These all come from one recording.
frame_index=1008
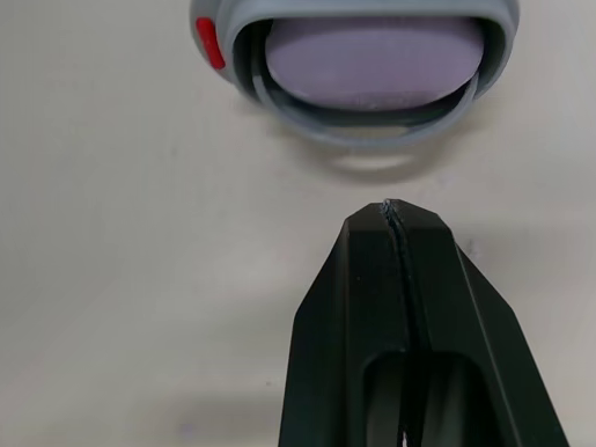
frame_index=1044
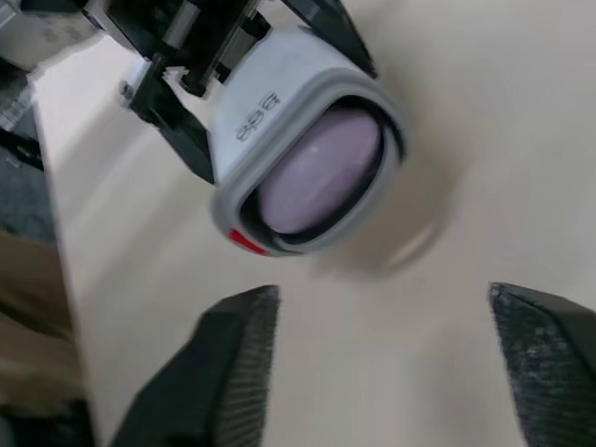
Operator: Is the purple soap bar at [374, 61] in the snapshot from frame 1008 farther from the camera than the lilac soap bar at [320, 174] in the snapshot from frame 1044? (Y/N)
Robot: N
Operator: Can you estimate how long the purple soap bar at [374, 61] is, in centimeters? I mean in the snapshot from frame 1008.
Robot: about 4 cm
